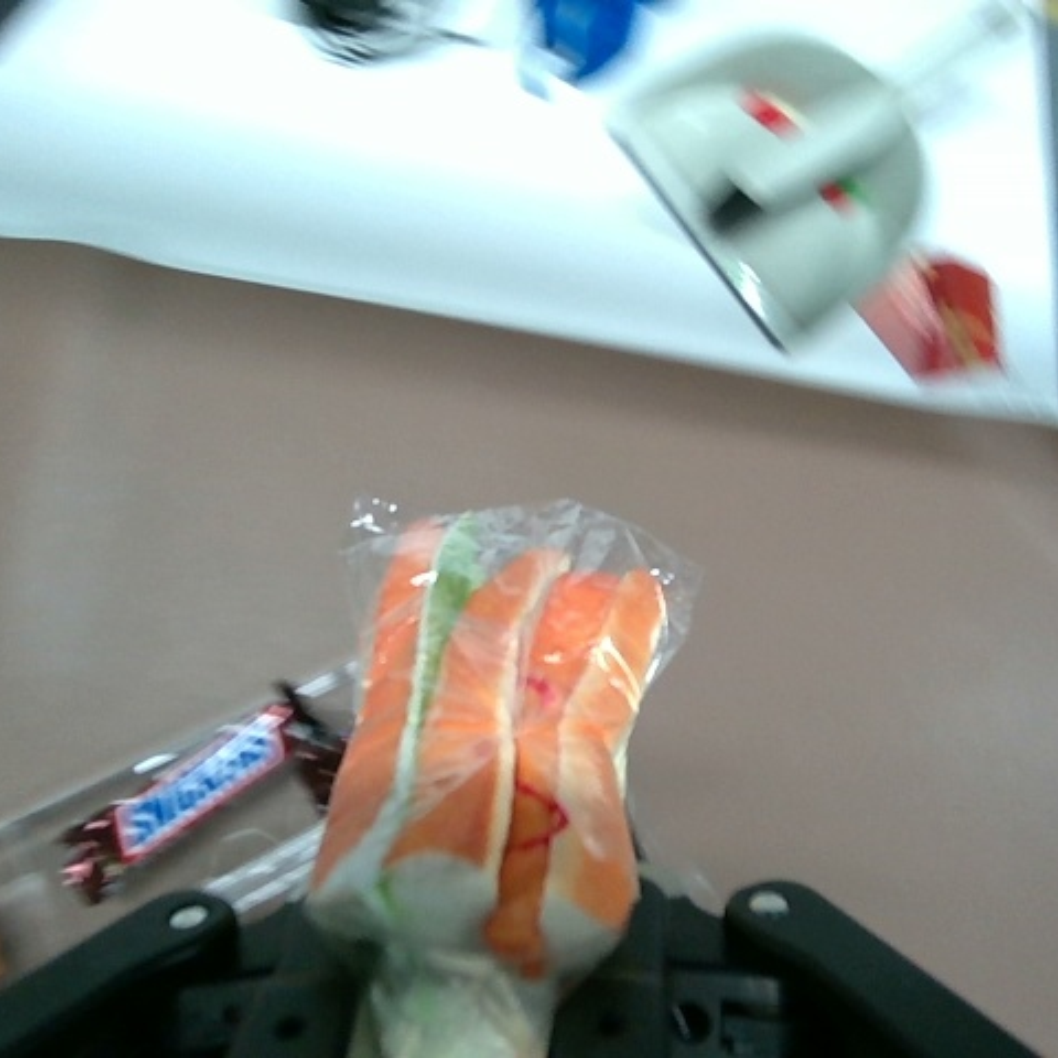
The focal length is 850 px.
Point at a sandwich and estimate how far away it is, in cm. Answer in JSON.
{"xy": [494, 750], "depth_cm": 10.6}
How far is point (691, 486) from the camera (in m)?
0.58
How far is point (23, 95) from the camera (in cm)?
55.4
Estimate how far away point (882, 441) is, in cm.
62.3
